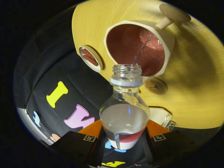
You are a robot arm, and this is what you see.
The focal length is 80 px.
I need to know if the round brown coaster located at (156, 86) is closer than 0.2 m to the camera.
no
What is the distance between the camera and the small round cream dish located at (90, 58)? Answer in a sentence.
The depth of the small round cream dish located at (90, 58) is 414 mm.
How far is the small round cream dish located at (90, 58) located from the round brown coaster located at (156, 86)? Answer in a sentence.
The straight-line distance between the small round cream dish located at (90, 58) and the round brown coaster located at (156, 86) is 380 mm.
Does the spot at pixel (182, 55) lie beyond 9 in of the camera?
no
